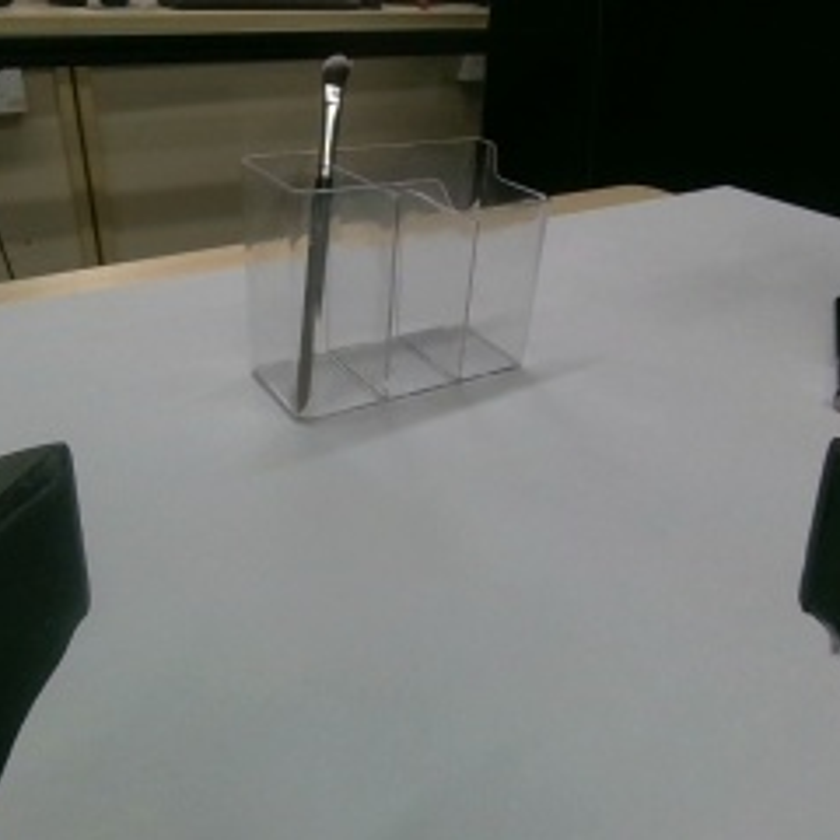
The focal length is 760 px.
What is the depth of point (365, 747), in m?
0.20
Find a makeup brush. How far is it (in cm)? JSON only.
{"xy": [337, 68], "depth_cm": 32.8}
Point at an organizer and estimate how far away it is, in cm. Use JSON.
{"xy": [425, 225], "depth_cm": 30.9}
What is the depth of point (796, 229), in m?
0.61
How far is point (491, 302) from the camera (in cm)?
34.9
